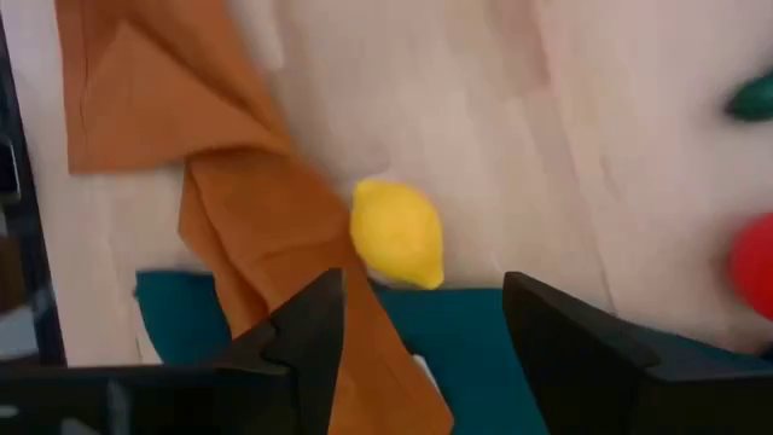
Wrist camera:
Which of the two gets the smaller horizontal pixel coordinate, the yellow lemon or the red ball?
Answer: the yellow lemon
In a copy of this image mirrored top-to-bottom, is the red ball to the left or right of the yellow lemon?
Answer: right
